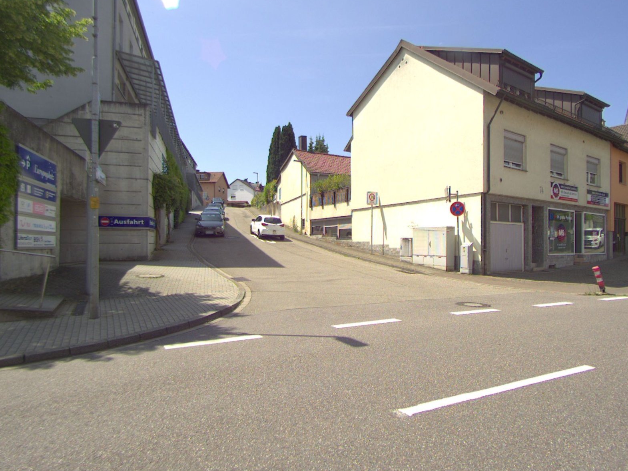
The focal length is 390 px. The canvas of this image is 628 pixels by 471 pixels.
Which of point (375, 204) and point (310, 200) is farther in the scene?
point (310, 200)

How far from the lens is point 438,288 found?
12052 millimetres

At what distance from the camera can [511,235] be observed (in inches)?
693

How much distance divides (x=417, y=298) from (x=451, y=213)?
7.66 metres

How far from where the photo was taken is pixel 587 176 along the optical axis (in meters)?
22.6

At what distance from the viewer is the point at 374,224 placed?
21400 mm

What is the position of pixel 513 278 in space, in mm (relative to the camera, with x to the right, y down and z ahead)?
(7430, 1554, 14755)

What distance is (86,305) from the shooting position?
8214mm

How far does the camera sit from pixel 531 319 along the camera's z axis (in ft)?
25.1

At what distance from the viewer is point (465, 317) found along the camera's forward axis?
7.84 metres

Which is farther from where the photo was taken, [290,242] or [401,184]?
[290,242]

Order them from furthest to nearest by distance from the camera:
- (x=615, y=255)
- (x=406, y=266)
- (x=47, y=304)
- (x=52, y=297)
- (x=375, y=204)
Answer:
(x=615, y=255) > (x=375, y=204) > (x=406, y=266) > (x=52, y=297) > (x=47, y=304)

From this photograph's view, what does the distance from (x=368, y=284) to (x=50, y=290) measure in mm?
8316

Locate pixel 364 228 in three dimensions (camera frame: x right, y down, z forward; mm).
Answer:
(2841, -387, 22232)

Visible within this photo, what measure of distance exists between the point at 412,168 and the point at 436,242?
4010mm

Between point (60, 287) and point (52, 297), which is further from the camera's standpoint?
point (60, 287)

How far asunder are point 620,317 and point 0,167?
13.1 meters

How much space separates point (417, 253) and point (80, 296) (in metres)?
13.3

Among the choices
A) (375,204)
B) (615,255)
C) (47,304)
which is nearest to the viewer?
(47,304)

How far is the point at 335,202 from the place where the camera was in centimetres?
2468

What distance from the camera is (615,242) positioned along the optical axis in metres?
24.7

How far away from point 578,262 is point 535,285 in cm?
919

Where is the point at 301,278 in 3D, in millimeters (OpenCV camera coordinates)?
(-406, 1335, 12617)
